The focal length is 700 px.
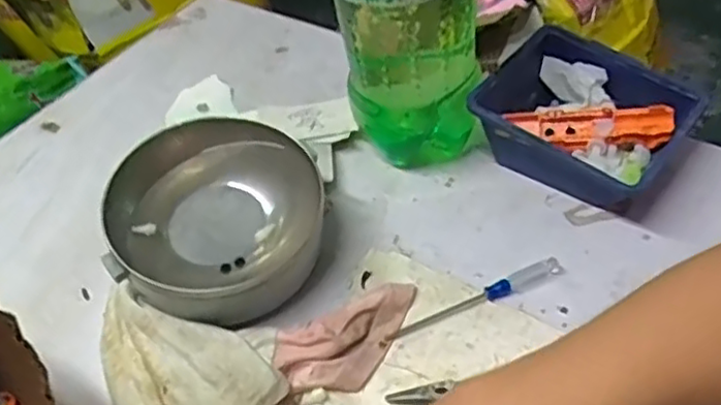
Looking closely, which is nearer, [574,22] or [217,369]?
[217,369]

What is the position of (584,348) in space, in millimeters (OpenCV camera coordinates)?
(90, 59, 283)

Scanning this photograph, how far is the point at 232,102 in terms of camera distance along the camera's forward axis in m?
0.644

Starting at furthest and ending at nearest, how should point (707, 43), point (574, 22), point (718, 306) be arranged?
1. point (707, 43)
2. point (574, 22)
3. point (718, 306)

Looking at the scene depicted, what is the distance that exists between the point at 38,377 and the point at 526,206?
1.127 feet

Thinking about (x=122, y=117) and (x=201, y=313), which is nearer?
(x=201, y=313)

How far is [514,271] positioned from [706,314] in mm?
213

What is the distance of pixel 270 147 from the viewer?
1.639ft

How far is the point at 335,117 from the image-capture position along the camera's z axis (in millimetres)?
593

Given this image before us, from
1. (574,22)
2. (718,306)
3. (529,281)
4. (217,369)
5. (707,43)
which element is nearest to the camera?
(718,306)

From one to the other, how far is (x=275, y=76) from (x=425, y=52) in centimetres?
23.7

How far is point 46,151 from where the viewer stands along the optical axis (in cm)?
61.4

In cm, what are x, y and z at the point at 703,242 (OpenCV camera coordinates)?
(23.8, 2.8, 48.4)

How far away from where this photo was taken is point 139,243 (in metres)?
0.469

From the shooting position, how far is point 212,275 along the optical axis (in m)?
0.465

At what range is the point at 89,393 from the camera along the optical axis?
451 millimetres

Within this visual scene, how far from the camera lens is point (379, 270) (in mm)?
494

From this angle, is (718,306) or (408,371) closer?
(718,306)

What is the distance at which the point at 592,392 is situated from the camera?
266 millimetres

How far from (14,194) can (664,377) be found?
1.713 feet

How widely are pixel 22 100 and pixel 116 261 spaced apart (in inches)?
13.21

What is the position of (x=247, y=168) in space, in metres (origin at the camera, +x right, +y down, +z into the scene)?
(-0.081, -0.024, 0.501)

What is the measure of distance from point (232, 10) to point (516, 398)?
584mm
